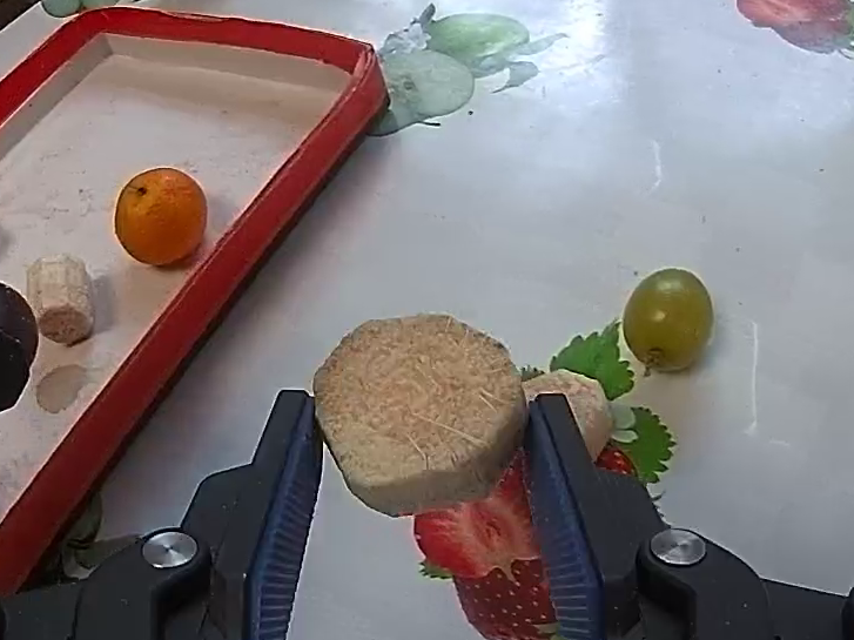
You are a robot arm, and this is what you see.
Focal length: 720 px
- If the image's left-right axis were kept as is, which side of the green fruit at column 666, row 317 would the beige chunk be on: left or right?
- left
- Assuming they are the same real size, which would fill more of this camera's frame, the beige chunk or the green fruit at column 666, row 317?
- the beige chunk
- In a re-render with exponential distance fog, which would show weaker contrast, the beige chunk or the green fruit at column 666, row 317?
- the green fruit
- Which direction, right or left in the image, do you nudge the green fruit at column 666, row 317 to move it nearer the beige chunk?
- left
